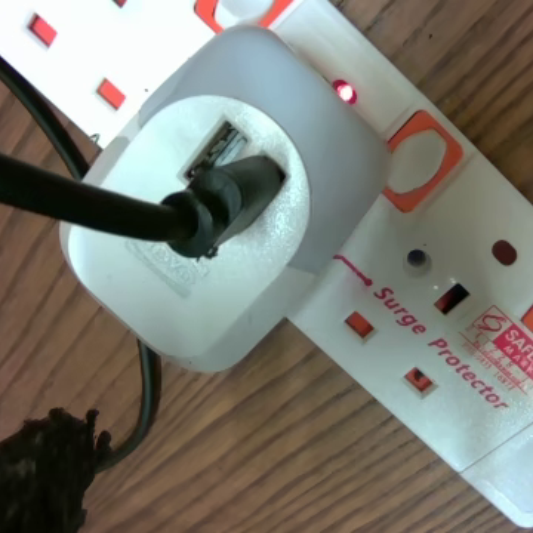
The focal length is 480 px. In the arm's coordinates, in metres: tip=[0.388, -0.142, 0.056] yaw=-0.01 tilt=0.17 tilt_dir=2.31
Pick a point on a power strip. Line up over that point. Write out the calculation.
Power strip: pixel (458, 310)
Going straight down, the gripper lands at: (344, 351)
Gap right in the image ≈ 0.029 m
Gap up in the image ≈ 0.015 m
Image right, in the arm's axes = (cos(yaw), sin(yaw)) = (cos(-0.01), sin(-0.01)) = (1.000, -0.010)
Image up, in the arm's axes = (-sin(yaw), cos(yaw)) = (0.010, 1.000)
Move = gap right * image right + gap up * image up = 0.029 * (1.000, -0.010) + 0.015 * (0.010, 1.000) = (0.029, 0.015) m
Goal = tip + move = (0.388, -0.142) + (0.029, 0.015) = (0.417, -0.127) m
Length of the move = sqrt(0.029^2 + 0.015^2) = 0.033 m
Lined up before the move (within 0.02 m)? 0.033 >= 0.02, so no
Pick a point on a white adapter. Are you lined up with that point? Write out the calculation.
White adapter: pixel (245, 104)
Going straight down, the gripper lands at: (344, 351)
Gap right in the image ≈ -0.015 m
Gap up in the image ≈ 0.064 m
Image right, in the arm's axes = (cos(yaw), sin(yaw)) = (cos(-0.01), sin(-0.01)) = (1.000, -0.010)
Image up, in the arm's axes = (-sin(yaw), cos(yaw)) = (0.010, 1.000)
Move = gap right * image right + gap up * image up = -0.015 * (1.000, -0.010) + 0.064 * (0.010, 1.000) = (-0.014, 0.064) m
Goal = tip + move = (0.388, -0.142) + (-0.014, 0.064) = (0.374, -0.078) m
Length of the move = sqrt((-0.014)^2 + 0.064^2) = 0.066 m
Lined up (within 0.02 m)? 0.066 >= 0.02, so no
